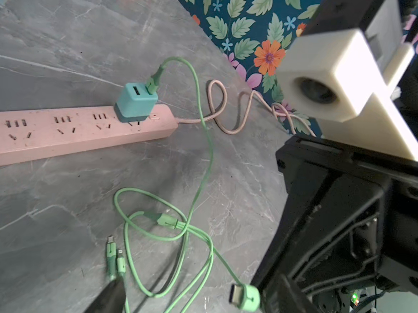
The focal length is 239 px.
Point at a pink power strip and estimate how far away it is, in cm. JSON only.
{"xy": [74, 132], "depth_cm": 26.9}
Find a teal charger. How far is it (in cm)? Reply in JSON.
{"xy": [135, 104], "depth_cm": 29.3}
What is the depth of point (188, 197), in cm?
35.4
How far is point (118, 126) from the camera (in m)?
0.308
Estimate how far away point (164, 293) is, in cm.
26.5
